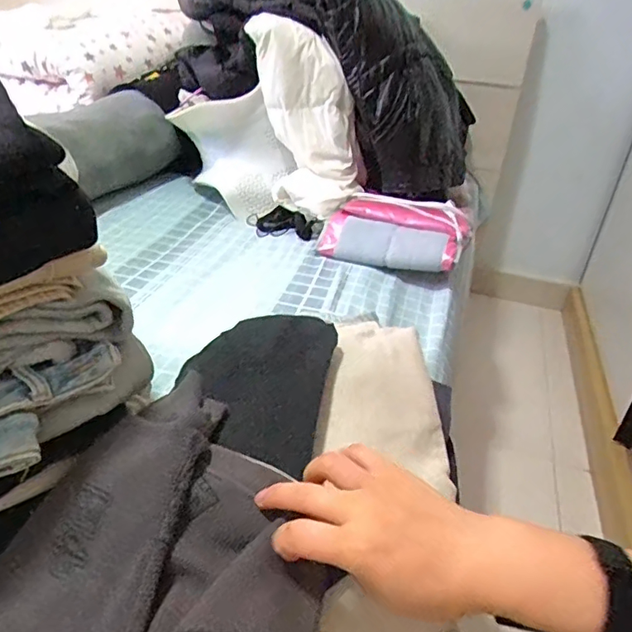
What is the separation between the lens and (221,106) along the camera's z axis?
1126 mm

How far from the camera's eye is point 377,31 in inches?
39.57

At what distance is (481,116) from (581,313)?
2.388ft

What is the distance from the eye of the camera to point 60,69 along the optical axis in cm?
128.4

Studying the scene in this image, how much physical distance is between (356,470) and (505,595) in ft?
0.368

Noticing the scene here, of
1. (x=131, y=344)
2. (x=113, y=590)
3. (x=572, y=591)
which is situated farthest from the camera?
(x=131, y=344)

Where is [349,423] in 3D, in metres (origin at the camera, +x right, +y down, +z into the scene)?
(0.031, 0.100, 0.500)

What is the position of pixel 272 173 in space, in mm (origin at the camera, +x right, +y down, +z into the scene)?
(-97, -317, 1185)

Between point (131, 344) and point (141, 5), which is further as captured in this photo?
point (141, 5)

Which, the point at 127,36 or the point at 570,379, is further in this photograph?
the point at 570,379

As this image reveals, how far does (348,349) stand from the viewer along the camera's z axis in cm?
58.0

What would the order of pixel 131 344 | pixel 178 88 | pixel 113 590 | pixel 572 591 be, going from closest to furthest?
1. pixel 572 591
2. pixel 113 590
3. pixel 131 344
4. pixel 178 88

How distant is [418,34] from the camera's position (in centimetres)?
111.1

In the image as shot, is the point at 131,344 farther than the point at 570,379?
No

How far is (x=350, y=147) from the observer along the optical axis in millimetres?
1086

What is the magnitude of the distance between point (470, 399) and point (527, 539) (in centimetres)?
130.3

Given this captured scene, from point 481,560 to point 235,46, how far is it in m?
1.131

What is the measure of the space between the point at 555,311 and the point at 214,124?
122.9cm

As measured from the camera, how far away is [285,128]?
42.44 inches

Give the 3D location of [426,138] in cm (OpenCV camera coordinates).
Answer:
(22.6, -36.3, 108.9)

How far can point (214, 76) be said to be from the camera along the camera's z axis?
1.205 m

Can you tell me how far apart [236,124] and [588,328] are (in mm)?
1195

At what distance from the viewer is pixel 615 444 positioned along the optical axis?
116.0cm
